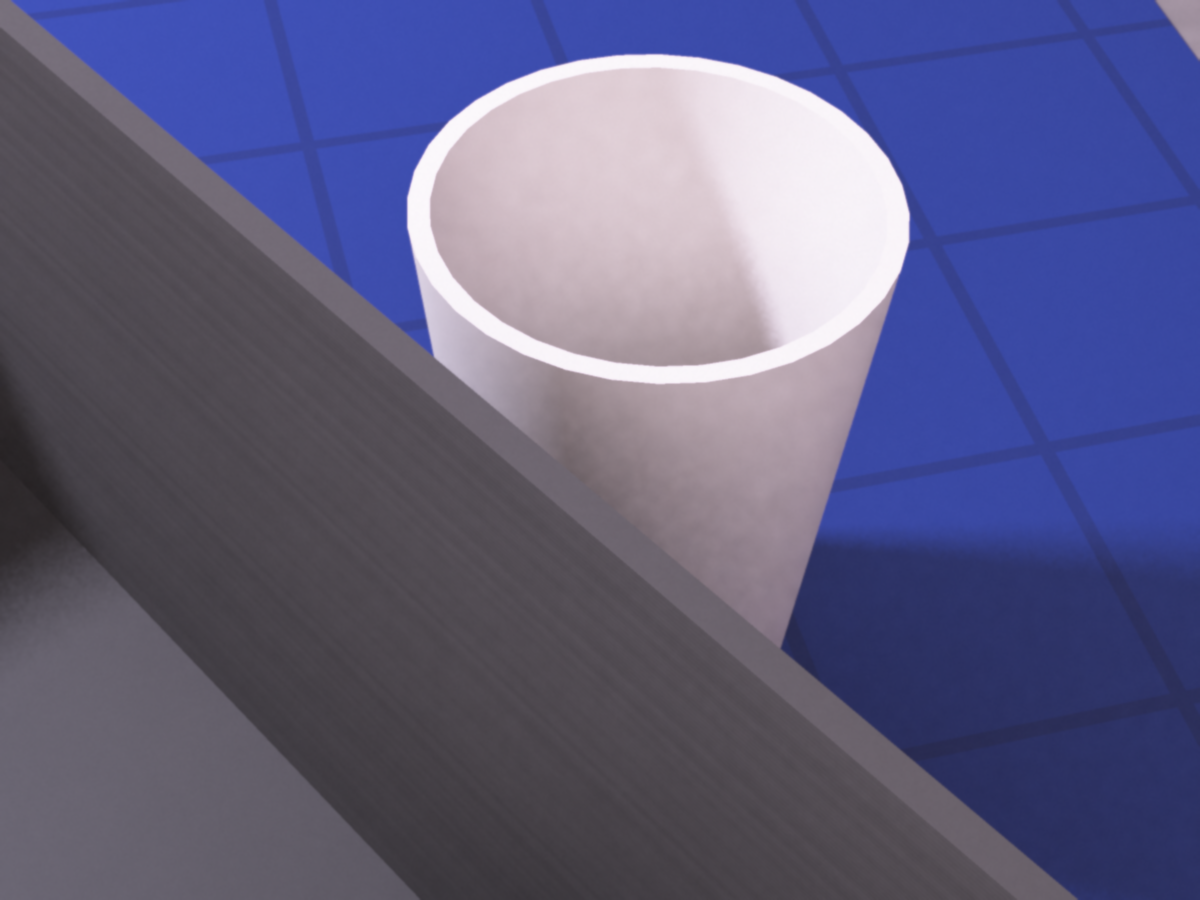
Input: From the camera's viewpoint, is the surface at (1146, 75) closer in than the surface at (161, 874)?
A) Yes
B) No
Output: B
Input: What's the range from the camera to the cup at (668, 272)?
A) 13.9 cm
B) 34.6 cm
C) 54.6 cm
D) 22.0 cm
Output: B
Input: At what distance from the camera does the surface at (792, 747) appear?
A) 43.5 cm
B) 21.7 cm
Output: B
